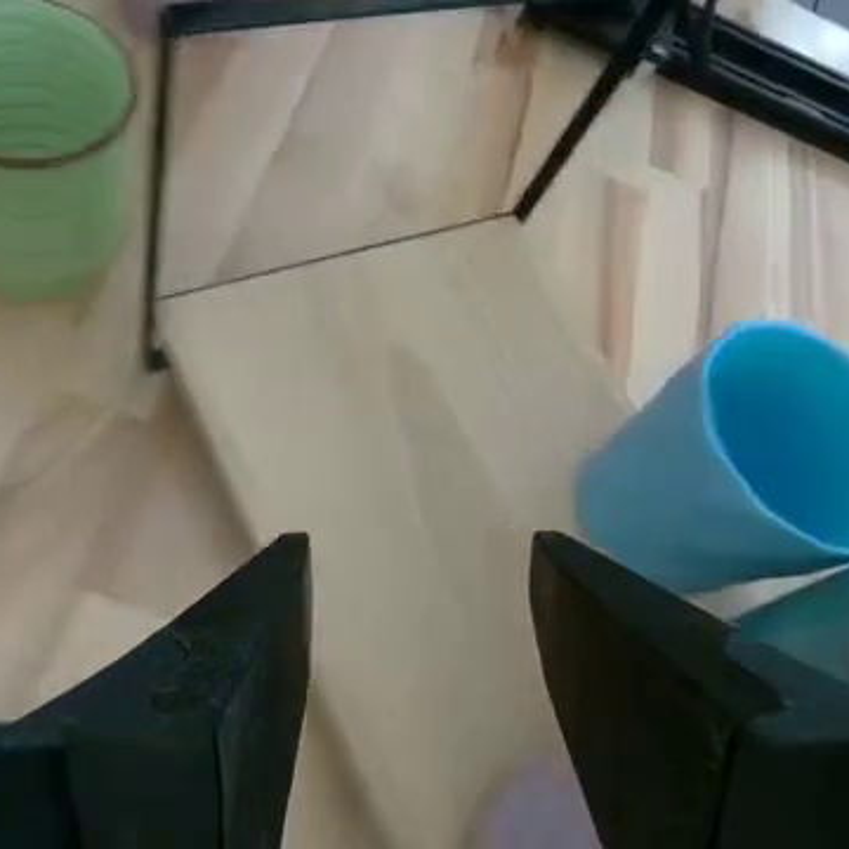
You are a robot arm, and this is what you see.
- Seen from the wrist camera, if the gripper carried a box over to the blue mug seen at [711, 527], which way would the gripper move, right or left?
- Right
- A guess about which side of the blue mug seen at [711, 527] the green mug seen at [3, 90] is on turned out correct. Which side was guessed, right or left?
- Left
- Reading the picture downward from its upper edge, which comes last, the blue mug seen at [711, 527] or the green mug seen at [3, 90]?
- The blue mug
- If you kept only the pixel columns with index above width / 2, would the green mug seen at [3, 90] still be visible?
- No
